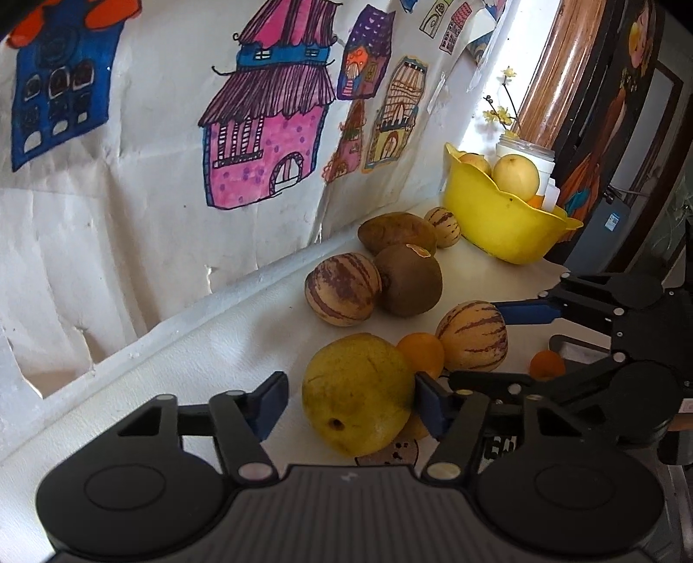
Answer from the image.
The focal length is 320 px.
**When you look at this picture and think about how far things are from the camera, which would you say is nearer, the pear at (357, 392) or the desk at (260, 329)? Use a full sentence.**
In this photo, of the pear at (357, 392) and the desk at (260, 329), the one closer to the camera is the pear.

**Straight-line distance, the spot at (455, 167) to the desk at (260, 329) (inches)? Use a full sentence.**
Going straight from the spot at (455, 167) to the desk at (260, 329) covers 12.7 inches.

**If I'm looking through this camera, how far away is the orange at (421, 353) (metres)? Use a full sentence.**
The range from the camera to the orange at (421, 353) is 0.188 metres.

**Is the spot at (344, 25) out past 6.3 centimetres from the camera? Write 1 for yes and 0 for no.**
1

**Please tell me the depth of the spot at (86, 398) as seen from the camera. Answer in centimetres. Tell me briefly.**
The spot at (86, 398) is at a depth of 11.6 centimetres.

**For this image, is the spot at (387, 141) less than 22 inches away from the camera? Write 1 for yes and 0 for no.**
1

